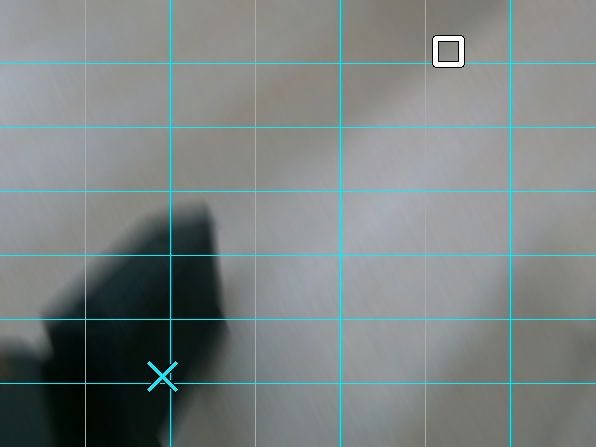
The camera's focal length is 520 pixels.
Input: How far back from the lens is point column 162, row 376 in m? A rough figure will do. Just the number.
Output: 0.07
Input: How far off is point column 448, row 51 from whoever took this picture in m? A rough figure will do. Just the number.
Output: 0.14
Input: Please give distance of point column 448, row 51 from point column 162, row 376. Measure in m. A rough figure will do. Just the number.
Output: 0.12
